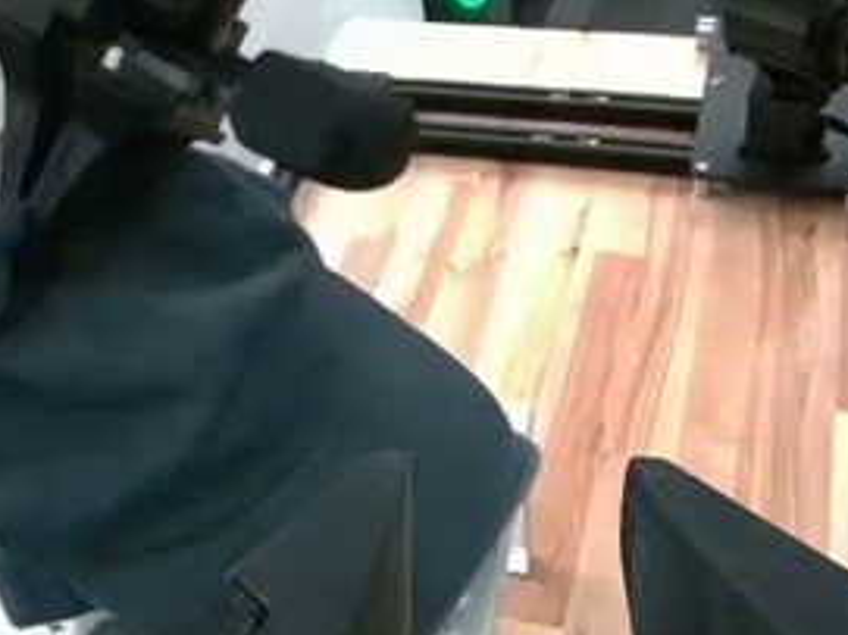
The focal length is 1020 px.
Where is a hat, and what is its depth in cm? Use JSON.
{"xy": [158, 370], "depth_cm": 35.0}
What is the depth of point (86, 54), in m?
0.303
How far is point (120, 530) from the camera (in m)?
0.359
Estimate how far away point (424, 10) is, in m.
2.346
